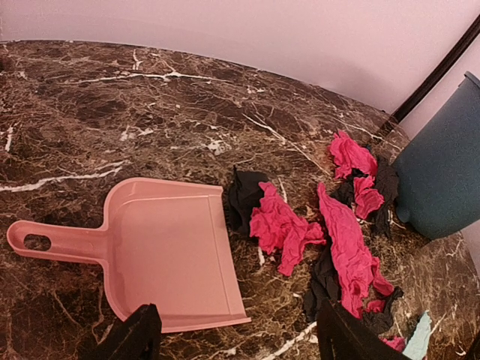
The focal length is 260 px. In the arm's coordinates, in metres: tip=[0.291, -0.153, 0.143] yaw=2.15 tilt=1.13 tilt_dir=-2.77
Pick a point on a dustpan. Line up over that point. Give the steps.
Dustpan: at (160, 247)
Where the gripper would land: (177, 334)
Offset right in the picture ~ -0.023 m
Offset up in the picture ~ 0.078 m
Picture right, in the arm's axes = (cos(yaw), sin(yaw)) = (cos(2.15), sin(2.15)) = (-0.547, 0.837)
Picture up, in the arm's axes = (-sin(yaw), cos(yaw)) = (-0.837, -0.547)
Move = offset right * picture right + offset up * picture up = -0.023 * (-0.547, 0.837) + 0.078 * (-0.837, -0.547) = (-0.053, -0.062) m
Target = tip + move = (0.291, -0.153) + (-0.053, -0.062) = (0.238, -0.215) m
Length of the move = sqrt((-0.053)**2 + (-0.062)**2) = 0.082 m
Lined up already (within 0.02 m)? 0.082 >= 0.02, so no
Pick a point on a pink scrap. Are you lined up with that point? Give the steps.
Pink scrap: at (350, 157)
Where the gripper would land: (177, 334)
Offset right in the picture ~ 0.258 m
Offset up in the picture ~ 0.272 m
Picture right, in the arm's axes = (cos(yaw), sin(yaw)) = (cos(2.15), sin(2.15)) = (-0.547, 0.837)
Picture up, in the arm's axes = (-sin(yaw), cos(yaw)) = (-0.837, -0.547)
Move = offset right * picture right + offset up * picture up = 0.258 * (-0.547, 0.837) + 0.272 * (-0.837, -0.547) = (-0.369, 0.067) m
Target = tip + move = (0.291, -0.153) + (-0.369, 0.067) = (-0.078, -0.086) m
Length of the move = sqrt((-0.369)**2 + 0.067**2) = 0.375 m
Lined up (within 0.02 m)? 0.375 >= 0.02, so no
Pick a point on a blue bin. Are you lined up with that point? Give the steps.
Blue bin: at (437, 168)
Where the gripper would land: (177, 334)
Offset right in the picture ~ 0.362 m
Offset up in the picture ~ 0.204 m
Picture right, in the arm's axes = (cos(yaw), sin(yaw)) = (cos(2.15), sin(2.15)) = (-0.547, 0.837)
Picture up, in the arm's axes = (-sin(yaw), cos(yaw)) = (-0.837, -0.547)
Move = offset right * picture right + offset up * picture up = 0.362 * (-0.547, 0.837) + 0.204 * (-0.837, -0.547) = (-0.369, 0.191) m
Target = tip + move = (0.291, -0.153) + (-0.369, 0.191) = (-0.078, 0.038) m
Length of the move = sqrt((-0.369)**2 + 0.191**2) = 0.416 m
Lined up (within 0.02 m)? 0.416 >= 0.02, so no
